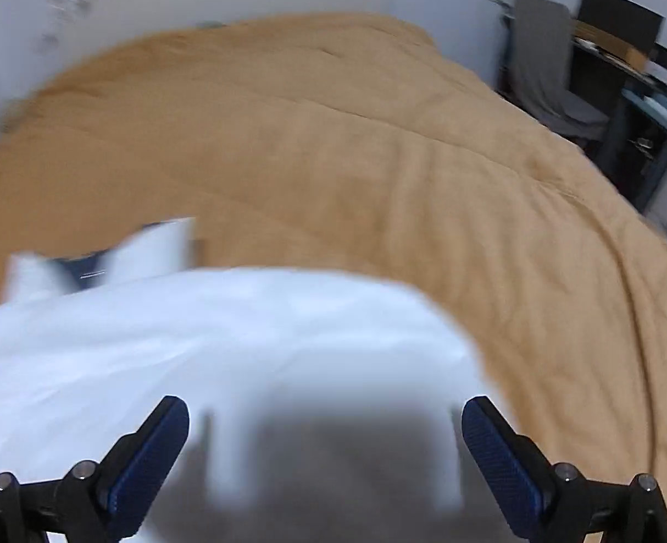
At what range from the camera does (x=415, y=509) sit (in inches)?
3.87

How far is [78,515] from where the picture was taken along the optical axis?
38mm

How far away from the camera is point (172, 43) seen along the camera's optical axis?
793mm

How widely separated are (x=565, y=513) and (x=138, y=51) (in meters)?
1.224

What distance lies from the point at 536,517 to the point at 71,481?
4.12 inches

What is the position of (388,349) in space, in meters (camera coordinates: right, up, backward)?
(0.023, -0.032, -0.136)

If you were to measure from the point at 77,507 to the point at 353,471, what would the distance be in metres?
0.093

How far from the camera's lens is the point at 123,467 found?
5.8 centimetres

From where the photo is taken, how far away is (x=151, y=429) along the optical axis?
7.5 centimetres

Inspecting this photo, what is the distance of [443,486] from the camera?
102 millimetres

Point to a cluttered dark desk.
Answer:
[619, 78]

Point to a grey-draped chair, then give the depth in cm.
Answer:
(548, 62), 93.8 cm

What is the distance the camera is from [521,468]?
0.062m

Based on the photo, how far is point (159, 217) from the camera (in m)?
0.309

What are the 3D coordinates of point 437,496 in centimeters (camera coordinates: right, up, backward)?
(4.0, -8.2, -10.0)
